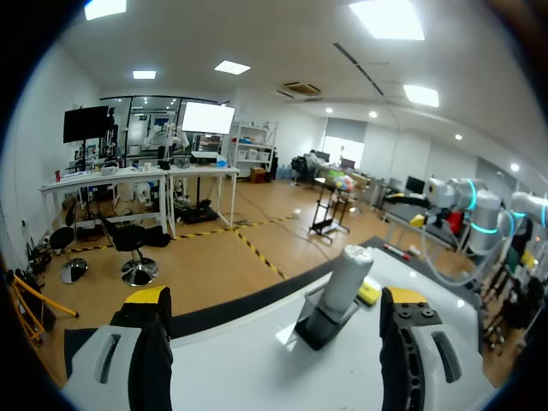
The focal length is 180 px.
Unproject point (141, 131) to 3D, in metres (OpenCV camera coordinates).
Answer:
(-3.985, -2.352, 3.795)

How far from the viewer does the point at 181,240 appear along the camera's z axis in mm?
1748

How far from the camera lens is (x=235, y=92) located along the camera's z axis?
4.036m

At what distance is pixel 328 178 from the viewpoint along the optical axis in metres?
2.272

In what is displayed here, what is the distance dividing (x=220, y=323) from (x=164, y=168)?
172.5 centimetres

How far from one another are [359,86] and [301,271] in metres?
3.390

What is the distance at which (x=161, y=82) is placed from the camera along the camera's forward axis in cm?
314.8

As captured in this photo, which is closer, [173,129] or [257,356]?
[257,356]

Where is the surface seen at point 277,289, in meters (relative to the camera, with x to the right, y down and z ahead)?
(-0.001, 0.185, 0.402)

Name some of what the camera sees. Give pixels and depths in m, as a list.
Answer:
- probe (346, 271): 0.217 m

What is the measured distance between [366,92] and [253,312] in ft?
13.221

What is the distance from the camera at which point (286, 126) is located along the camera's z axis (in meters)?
5.055

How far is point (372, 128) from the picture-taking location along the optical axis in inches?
166.68

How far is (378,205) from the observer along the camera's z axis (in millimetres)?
4492

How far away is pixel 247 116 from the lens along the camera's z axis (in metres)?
4.399

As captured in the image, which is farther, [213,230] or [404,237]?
[404,237]

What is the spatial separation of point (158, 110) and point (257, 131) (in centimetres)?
314.9

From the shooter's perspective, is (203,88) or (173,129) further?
(203,88)
